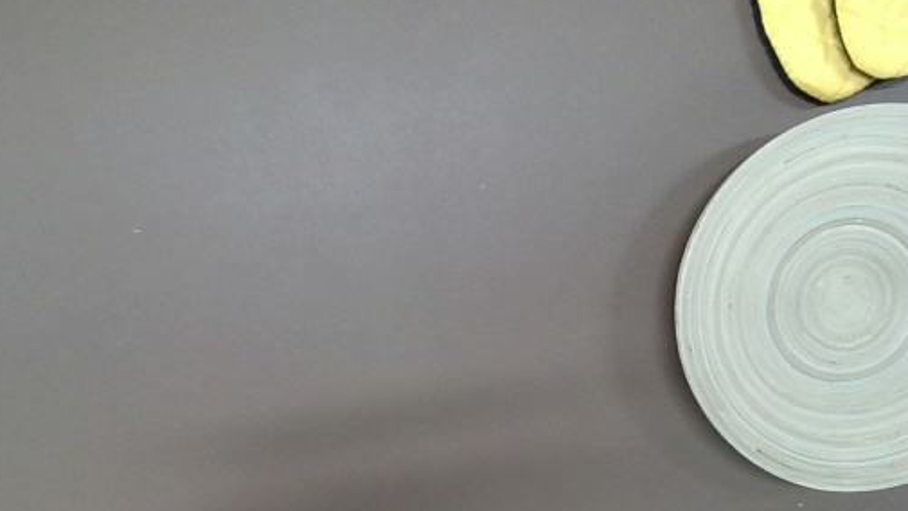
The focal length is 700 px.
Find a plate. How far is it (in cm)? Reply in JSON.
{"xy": [813, 294], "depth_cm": 55.2}
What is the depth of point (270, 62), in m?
0.54
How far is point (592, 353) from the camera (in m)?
0.57
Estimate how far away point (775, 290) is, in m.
0.55
